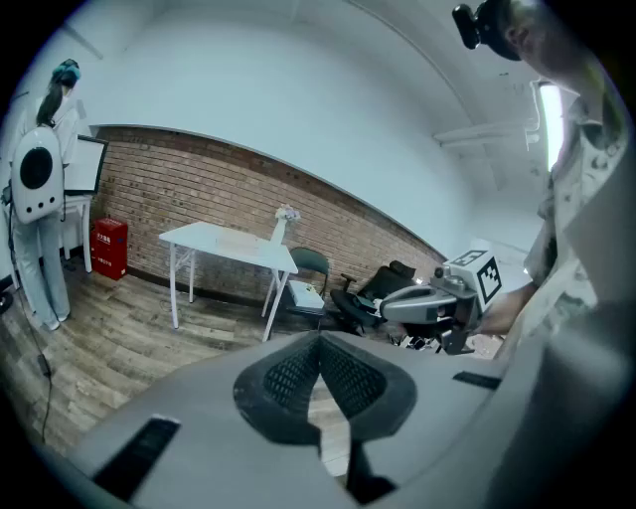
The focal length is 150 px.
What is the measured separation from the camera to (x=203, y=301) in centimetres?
126.8

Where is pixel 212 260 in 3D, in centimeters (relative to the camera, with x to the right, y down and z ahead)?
(-101.4, 5.0, 127.3)

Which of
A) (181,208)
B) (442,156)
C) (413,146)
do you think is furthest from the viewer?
(442,156)

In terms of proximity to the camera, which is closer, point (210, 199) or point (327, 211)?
point (210, 199)

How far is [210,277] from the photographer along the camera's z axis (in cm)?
130.7

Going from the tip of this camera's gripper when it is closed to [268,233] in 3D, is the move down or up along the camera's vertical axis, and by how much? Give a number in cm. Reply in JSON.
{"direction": "up", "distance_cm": 26.5}

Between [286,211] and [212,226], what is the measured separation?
2.156ft

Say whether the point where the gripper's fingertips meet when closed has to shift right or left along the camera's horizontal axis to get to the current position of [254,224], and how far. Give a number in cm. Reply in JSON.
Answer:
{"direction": "left", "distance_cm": 57.7}

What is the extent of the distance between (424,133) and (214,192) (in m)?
2.568

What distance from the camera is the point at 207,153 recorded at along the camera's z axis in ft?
3.175

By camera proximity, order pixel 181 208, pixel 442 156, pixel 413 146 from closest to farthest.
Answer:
pixel 181 208, pixel 413 146, pixel 442 156

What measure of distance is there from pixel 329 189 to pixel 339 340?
4.935 feet

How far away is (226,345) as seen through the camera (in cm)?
97.7

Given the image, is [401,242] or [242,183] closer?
[242,183]

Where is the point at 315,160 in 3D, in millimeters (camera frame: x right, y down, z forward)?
(-19, -818, 1163)

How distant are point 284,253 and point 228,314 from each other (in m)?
0.856

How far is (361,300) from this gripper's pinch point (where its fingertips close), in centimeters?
149.3

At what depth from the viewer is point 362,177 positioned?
133.9 cm

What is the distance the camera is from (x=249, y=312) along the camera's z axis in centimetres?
144.3

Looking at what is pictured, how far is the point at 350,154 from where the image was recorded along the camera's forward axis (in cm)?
123.5

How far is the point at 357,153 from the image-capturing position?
125.2 cm

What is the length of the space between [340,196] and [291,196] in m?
0.499

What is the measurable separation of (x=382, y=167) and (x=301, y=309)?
5.218ft

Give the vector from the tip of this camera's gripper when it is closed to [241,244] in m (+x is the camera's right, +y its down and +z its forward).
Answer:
(-0.439, -0.120, 0.691)

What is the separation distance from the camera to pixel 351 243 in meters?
1.677

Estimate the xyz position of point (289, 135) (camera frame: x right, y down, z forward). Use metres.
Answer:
(-0.230, -0.991, 1.034)

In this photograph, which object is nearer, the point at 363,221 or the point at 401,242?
the point at 363,221
